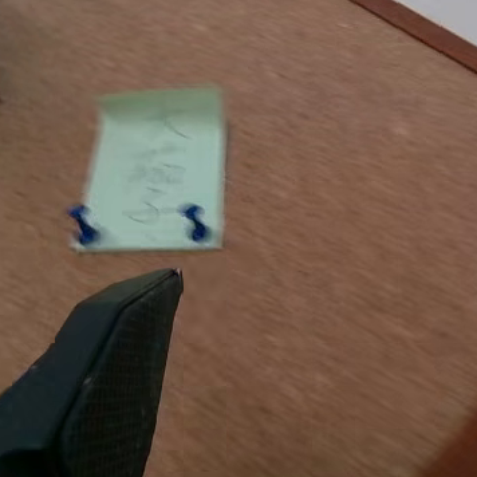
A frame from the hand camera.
Mirror this picture across its vertical midline: is the pale green square paper note now left or right of centre?
[A] right
[B] left
Answer:
[A] right
Scrolling through this picture from its upper end, which of the pale green square paper note or the pin do you come across first?
[A] the pale green square paper note
[B] the pin
Answer:
[A] the pale green square paper note
If y coordinates were measured upward from the bottom edge of the photo, which of the pin or the pale green square paper note would have the larger y?
[A] the pale green square paper note
[B] the pin
Answer:
[A] the pale green square paper note
